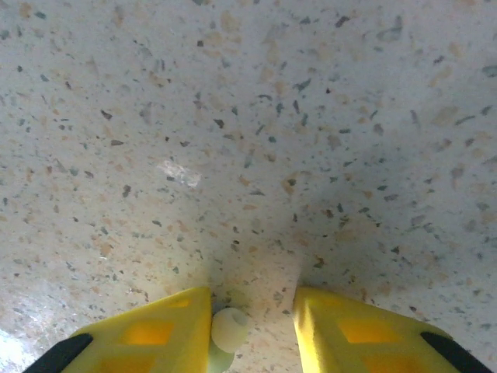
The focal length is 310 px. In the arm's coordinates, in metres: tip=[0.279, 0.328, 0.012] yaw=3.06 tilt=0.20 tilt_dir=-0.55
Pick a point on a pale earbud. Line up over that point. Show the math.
Pale earbud: at (227, 327)
Spot straight below the gripper: (255, 298)
Offset right in the image ≈ -0.007 m
Offset up in the image ≈ -0.004 m
Image right, in the arm's axes = (cos(yaw), sin(yaw)) = (cos(3.06), sin(3.06)) = (-0.997, 0.082)
Image up, in the arm's axes = (-sin(yaw), cos(yaw)) = (-0.082, -0.997)
Move = offset right · image right + offset up · image up = -0.007 · (-0.997, 0.082) + (-0.004) · (-0.082, -0.997) = (0.007, 0.003) m
Target = tip + move = (0.279, 0.328) + (0.007, 0.003) = (0.286, 0.331) m
Distance to move = √(0.007² + 0.003²) = 0.008 m
Already lined up (within 0.02 m)? 0.008 < 0.02, so yes
